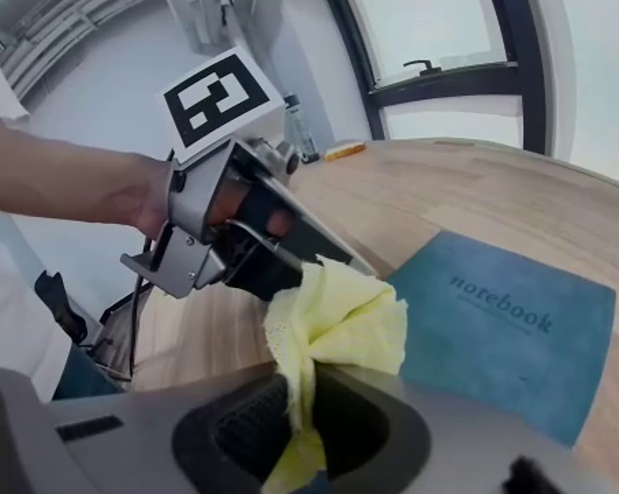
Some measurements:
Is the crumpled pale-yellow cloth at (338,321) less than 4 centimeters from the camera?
nope
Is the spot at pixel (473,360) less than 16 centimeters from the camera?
yep
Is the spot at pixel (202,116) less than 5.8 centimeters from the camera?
nope
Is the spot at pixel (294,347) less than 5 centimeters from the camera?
nope
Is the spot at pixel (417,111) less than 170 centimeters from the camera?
yep
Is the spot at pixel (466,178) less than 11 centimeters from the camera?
nope
